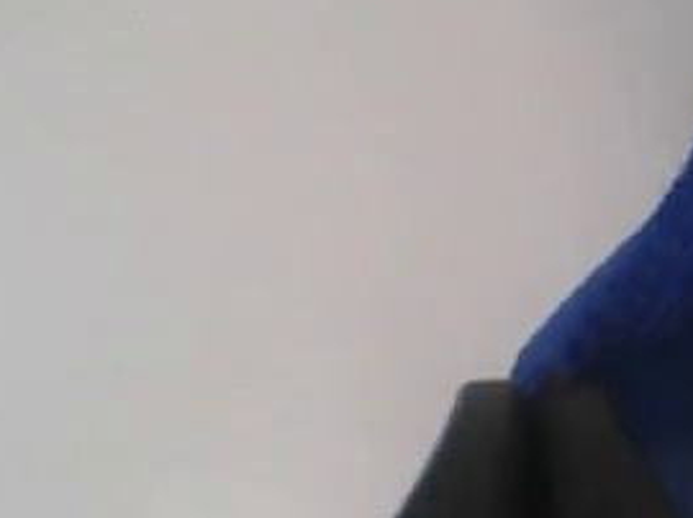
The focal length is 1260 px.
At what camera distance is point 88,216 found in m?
0.46

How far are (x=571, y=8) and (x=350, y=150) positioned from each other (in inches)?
3.63

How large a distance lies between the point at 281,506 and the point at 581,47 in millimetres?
182

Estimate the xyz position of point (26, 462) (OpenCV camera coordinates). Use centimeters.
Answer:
(-10.3, 6.6, 44.5)

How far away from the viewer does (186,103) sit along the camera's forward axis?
18.33 inches

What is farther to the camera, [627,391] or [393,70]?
[393,70]

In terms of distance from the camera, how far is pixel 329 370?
42.3cm

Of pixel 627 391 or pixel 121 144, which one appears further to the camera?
pixel 121 144

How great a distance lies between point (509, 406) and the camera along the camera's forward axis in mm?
108

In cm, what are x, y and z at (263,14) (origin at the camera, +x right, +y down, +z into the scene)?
(-3.1, -9.0, 46.6)

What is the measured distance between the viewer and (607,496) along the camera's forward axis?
93mm

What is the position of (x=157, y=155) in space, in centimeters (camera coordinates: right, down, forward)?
(-6.7, -3.8, 46.3)

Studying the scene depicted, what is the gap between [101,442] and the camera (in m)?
0.44

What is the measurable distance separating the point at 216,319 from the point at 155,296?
0.02 m

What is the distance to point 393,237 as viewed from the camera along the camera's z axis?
43.0 centimetres

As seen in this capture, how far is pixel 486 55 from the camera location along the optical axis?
1.436 ft

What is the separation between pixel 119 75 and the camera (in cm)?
47.6

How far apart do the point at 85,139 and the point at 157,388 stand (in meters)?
0.10

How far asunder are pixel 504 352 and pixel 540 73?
3.87 inches

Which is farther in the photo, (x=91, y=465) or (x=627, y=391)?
(x=91, y=465)

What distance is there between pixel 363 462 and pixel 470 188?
0.315 ft
